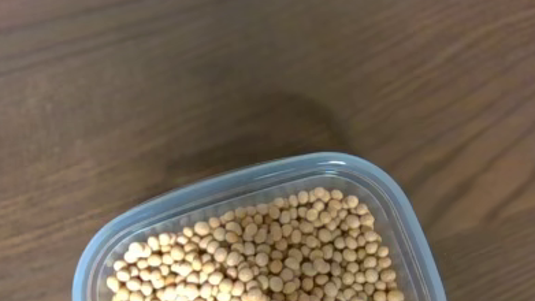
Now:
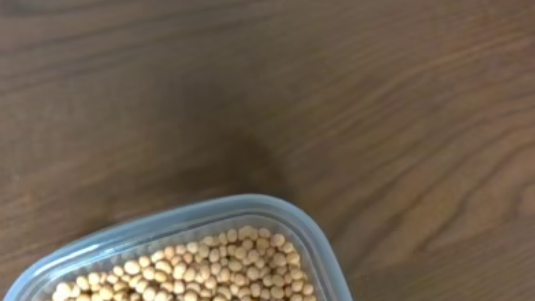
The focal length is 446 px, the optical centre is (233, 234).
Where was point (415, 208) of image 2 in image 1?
[486, 173]
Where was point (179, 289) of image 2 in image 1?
[250, 250]
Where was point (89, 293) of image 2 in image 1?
[160, 253]
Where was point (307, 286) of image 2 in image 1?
[382, 248]
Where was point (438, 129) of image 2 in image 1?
[511, 90]
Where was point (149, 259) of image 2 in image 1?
[219, 220]
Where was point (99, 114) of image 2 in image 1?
[158, 77]
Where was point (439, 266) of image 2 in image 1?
[511, 233]
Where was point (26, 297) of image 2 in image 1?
[100, 257]
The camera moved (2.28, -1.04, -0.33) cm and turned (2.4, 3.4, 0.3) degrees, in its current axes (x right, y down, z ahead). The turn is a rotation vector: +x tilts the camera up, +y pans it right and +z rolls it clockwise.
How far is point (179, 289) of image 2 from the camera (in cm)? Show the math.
Same point in image 1: (250, 250)
Lens distortion: small
Corrected for the turn = (250, 250) rotated by (-2.4, -3.4, -0.3) degrees = (224, 269)
Disparity in x = 224 − 179 = 45 px
Pixels from centre = 224 − 233 = -9 px
Depth = (focal length × move right − pixels from centre × move ahead) / disparity = (446 × 2.28 − (-9) × (-0.33)) / 45 = (1016.88 − 2.97) / 45 = 1013.91 / 45 = 22.5 cm
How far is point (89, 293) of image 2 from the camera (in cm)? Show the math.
Same point in image 1: (160, 253)
Lens distortion: small
Corrected for the turn = (160, 253) rotated by (-2.4, -3.4, -0.3) degrees = (132, 273)
Disparity in x = 132 − 89 = 43 px
Pixels from centre = 132 − 233 = -101 px
Depth = (focal length × move right − pixels from centre × move ahead) / disparity = (446 × 2.28 − (-101) × (-0.33)) / 43 = (1016.88 − 33.33) / 43 = 983.55 / 43 = 22.9 cm
